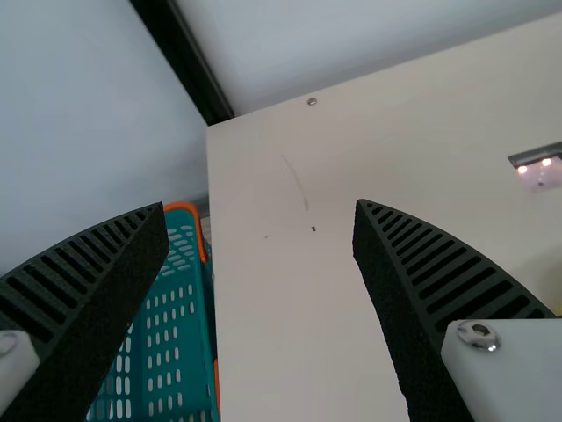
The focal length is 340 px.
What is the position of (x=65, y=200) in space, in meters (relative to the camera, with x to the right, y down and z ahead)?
(-0.447, -0.012, 0.705)

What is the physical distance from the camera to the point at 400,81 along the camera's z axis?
486 millimetres

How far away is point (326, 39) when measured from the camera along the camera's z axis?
499 mm

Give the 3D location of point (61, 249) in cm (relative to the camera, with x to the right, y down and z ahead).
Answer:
(-6.2, 1.2, 9.6)

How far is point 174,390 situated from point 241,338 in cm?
30.9

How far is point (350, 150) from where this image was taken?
44.8 cm

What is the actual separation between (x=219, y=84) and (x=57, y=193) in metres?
0.422

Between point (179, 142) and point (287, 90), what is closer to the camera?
point (287, 90)

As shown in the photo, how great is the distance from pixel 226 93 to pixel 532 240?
45.2 centimetres

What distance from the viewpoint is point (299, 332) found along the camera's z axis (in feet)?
1.153

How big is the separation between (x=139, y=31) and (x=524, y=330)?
516 mm

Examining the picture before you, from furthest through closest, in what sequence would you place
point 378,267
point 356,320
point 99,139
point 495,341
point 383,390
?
point 99,139
point 356,320
point 383,390
point 378,267
point 495,341

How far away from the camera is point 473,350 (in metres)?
0.064

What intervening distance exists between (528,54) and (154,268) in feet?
1.801

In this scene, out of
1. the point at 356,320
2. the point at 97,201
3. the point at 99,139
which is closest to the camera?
the point at 356,320

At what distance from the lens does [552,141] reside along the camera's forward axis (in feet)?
1.257

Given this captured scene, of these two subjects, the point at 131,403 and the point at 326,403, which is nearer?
the point at 326,403

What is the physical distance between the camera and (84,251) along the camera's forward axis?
0.319 ft

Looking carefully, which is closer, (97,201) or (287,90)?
(287,90)

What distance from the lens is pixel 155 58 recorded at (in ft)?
1.590

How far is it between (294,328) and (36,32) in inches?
18.88

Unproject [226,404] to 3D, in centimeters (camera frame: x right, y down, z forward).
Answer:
(-5.3, 19.6, 33.5)

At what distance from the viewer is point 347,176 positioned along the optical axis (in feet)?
1.409
